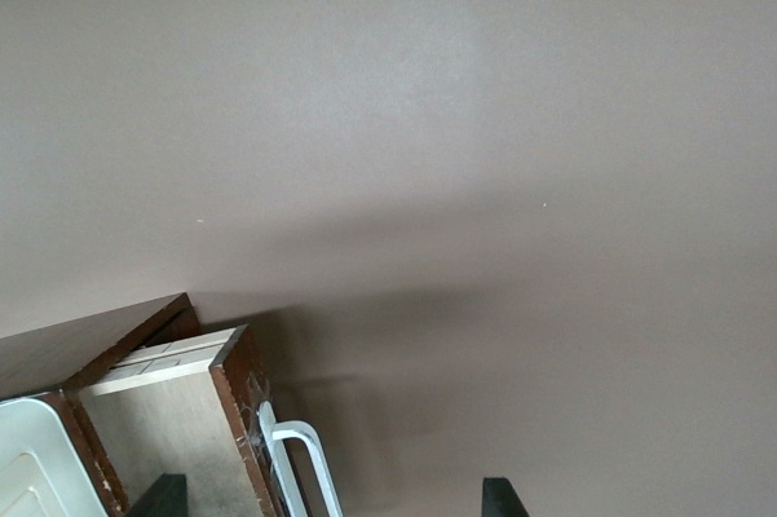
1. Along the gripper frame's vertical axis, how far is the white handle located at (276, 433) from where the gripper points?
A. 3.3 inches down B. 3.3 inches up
A. 3.3 inches down
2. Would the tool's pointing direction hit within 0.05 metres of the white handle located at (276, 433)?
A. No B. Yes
A. No
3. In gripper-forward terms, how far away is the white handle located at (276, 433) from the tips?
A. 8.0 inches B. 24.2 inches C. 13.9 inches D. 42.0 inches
A. 8.0 inches
